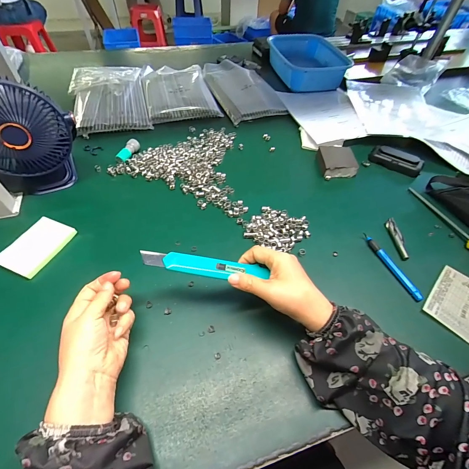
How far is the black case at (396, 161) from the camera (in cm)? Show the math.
Edges: (371, 151), (422, 169)
Physical size across the line of sight ≈ 11.3 cm
Size in the image = √((422 − 371)² + (169 − 151)²) = 54 px
Focal length ≈ 260 px
Depth = focal length × physical size ÷ size in the image = 260 × 11.3 ÷ 54 = 54.4 cm
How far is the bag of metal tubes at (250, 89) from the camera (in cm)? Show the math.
Edges: (204, 65), (287, 113)
Physical size across the line of sight ≈ 27.8 cm
Size in the image = √((287 − 204)² + (113 − 65)²) = 96 px
Depth = focal length × physical size ÷ size in the image = 260 × 27.8 ÷ 96 = 75.3 cm
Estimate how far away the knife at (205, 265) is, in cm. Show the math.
Edges: (141, 257), (270, 276)
Physical size across the line of sight ≈ 15.5 cm
Size in the image = √((270 − 141)² + (276 − 257)²) = 130 px
Depth = focal length × physical size ÷ size in the image = 260 × 15.5 ÷ 130 = 31.0 cm
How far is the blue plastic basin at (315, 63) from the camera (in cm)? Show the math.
Edges: (269, 63), (353, 63)
Physical size across the line of sight ≈ 26.8 cm
Size in the image = 353 − 269 = 84 px
Depth = focal length × physical size ÷ size in the image = 260 × 26.8 ÷ 84 = 83.0 cm
